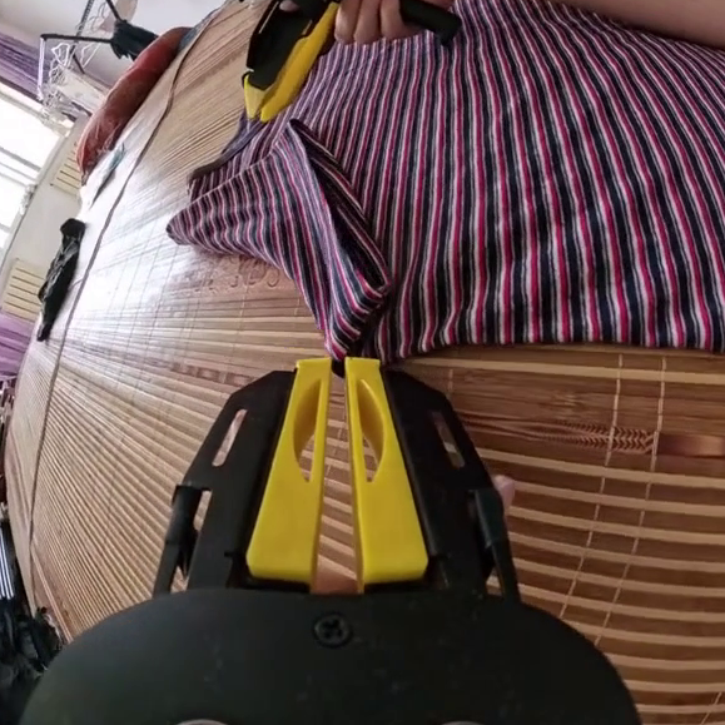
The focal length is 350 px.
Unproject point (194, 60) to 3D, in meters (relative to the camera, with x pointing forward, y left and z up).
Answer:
(0.718, 0.467, 0.880)

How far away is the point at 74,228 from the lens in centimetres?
104.6

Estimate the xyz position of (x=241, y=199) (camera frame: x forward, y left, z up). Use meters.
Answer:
(0.324, 0.122, 0.168)

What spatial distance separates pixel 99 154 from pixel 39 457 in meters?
1.36

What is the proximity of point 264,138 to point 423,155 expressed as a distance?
0.24m

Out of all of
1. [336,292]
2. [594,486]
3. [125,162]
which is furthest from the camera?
[125,162]

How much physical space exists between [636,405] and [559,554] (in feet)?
0.25

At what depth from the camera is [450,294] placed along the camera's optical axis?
0.627 ft

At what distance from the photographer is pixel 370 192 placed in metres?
0.24

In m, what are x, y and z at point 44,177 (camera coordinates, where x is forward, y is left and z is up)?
(2.900, 3.962, 2.363)

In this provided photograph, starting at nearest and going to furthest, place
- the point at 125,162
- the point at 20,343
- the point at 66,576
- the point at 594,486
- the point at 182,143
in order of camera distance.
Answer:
the point at 594,486, the point at 66,576, the point at 182,143, the point at 125,162, the point at 20,343

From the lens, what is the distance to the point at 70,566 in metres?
0.40

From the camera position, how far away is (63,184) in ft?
10.12

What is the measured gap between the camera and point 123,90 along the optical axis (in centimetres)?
101.4

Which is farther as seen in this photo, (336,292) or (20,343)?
(20,343)

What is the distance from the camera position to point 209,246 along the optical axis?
13.59 inches

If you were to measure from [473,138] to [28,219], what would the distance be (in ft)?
17.12

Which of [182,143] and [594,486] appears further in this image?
[182,143]

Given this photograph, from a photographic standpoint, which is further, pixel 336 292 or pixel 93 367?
pixel 93 367

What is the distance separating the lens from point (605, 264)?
15.0cm

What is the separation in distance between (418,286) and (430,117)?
0.15 meters

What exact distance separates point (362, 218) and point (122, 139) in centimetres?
144.7

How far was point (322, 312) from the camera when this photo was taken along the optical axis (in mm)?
233
